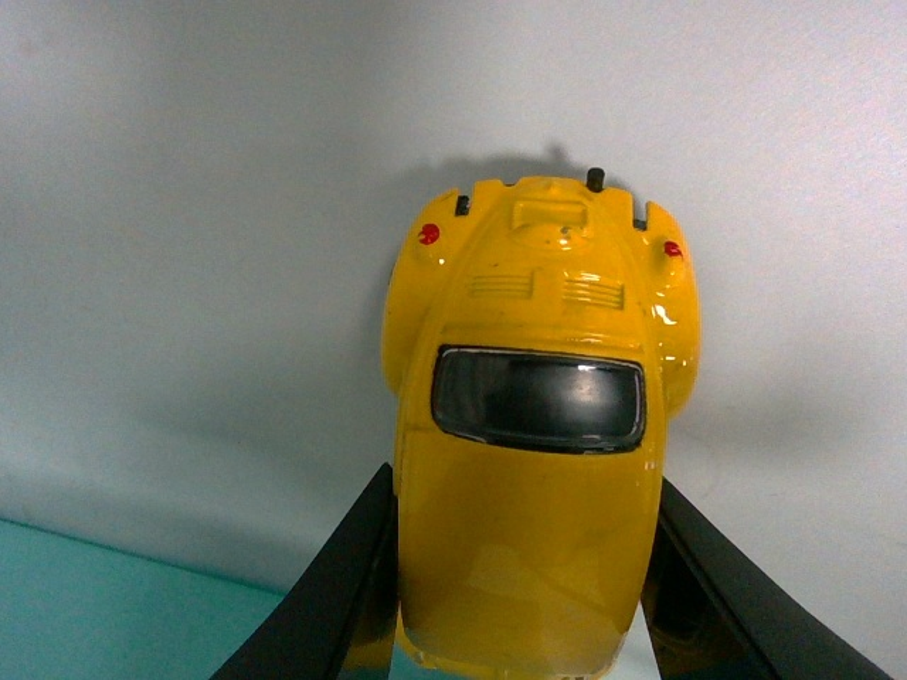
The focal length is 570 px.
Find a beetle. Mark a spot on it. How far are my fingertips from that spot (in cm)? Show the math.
Where the fingertips would meet: pixel (502, 467), depth ≈ 10.2 cm
Beetle: pixel (532, 427), depth ≈ 7.0 cm
Ahead = object depth - fingertip depth = 7.0 - 10.2 = -3.2 cm
Right of the fingertips ≈ 0.1 cm
Down from the fingertips ≈ -1.2 cm
Distance = sqrt(ahead^2 + right^2 + down^2) = sqrt((-3.2)^2 + 0.1^2 + (-1.2)^2) = 3.4 cm
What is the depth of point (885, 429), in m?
0.103
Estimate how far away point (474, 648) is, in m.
0.077
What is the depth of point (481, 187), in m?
0.081
